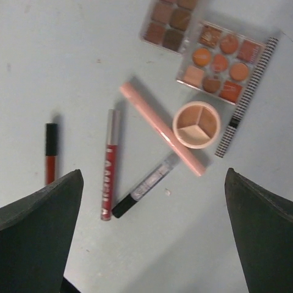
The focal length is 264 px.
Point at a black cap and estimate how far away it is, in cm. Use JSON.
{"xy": [125, 206], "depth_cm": 30.7}
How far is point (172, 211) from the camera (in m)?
0.309
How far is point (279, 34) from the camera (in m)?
0.259
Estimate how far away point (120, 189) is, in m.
0.316
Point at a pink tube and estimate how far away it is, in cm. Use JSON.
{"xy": [162, 127], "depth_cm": 28.5}
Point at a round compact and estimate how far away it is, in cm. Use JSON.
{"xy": [196, 125], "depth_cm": 27.5}
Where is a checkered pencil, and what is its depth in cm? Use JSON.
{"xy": [244, 103], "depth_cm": 27.1}
